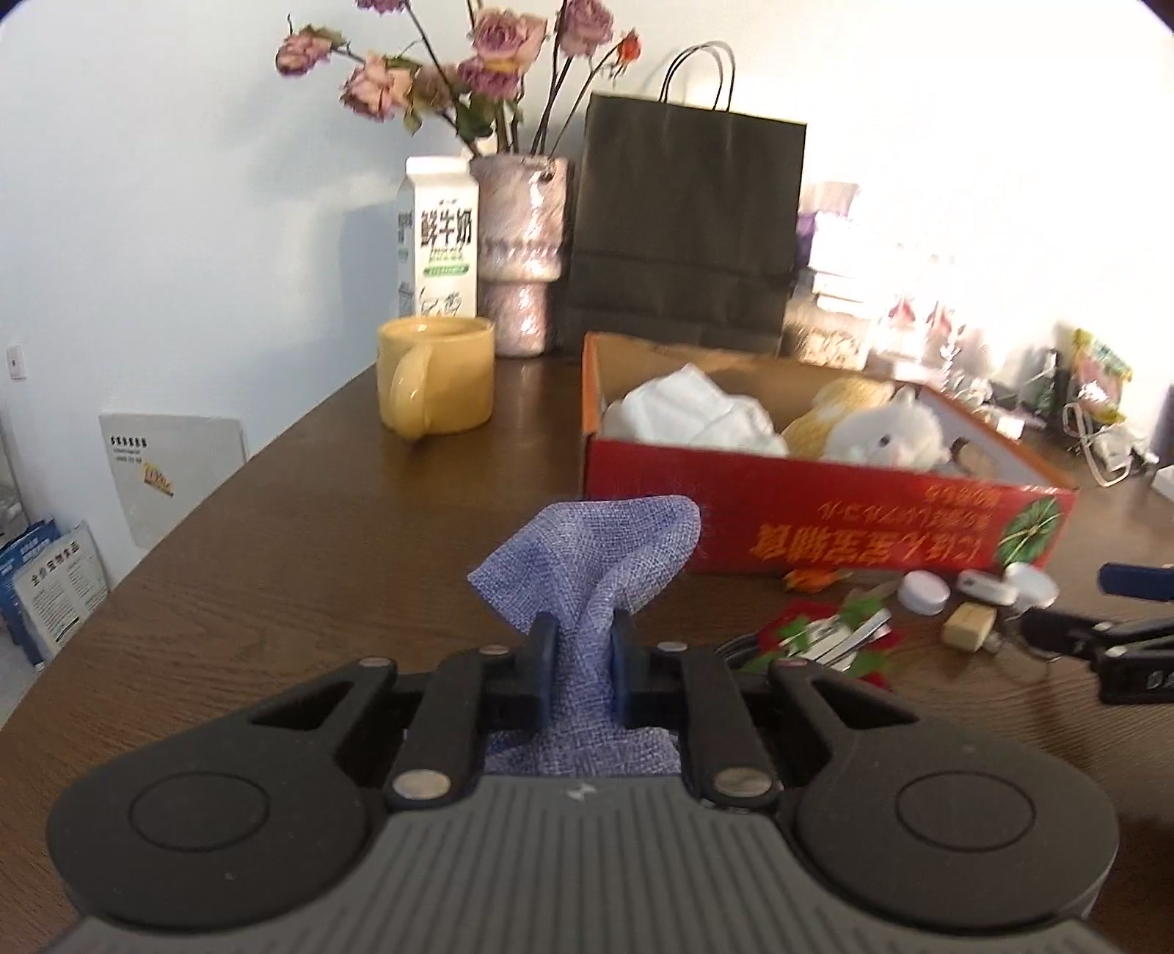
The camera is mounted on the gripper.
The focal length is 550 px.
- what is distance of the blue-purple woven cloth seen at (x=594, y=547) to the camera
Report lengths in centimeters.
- 15.1cm from the camera.
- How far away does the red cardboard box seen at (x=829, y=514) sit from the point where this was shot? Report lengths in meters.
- The depth is 0.255m.
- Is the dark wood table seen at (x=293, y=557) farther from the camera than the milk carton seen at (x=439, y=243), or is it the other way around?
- Looks like the milk carton.
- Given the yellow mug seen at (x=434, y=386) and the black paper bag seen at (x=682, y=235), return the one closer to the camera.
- That's the yellow mug.
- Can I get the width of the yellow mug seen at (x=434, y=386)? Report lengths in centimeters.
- Close to 9.3cm.
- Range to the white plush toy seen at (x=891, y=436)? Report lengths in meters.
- It's roughly 0.285m from the lens.
